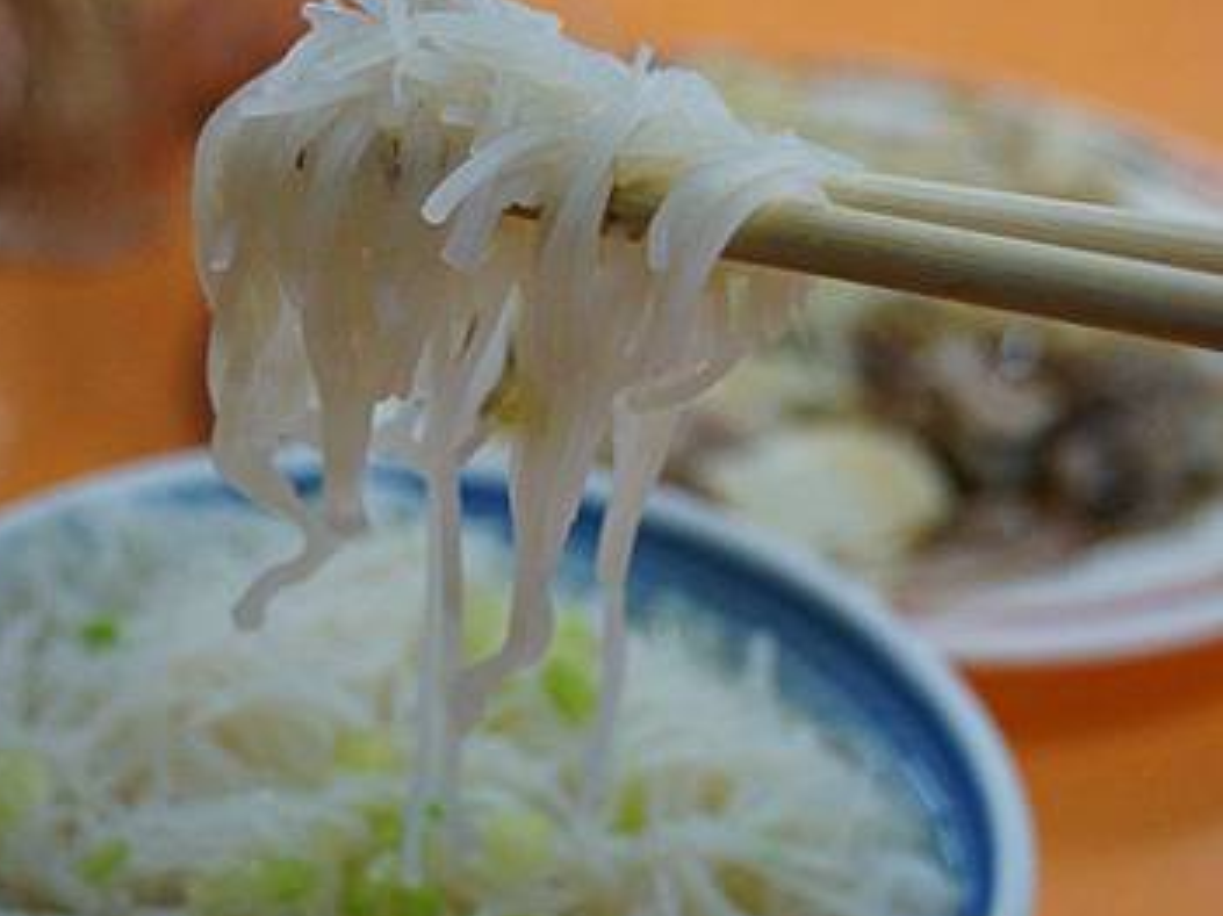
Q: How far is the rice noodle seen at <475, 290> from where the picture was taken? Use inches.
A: 18.4 in
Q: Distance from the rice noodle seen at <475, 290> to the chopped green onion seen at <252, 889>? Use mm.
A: 81 mm
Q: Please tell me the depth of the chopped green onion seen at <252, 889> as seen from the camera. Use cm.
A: 48.4 cm
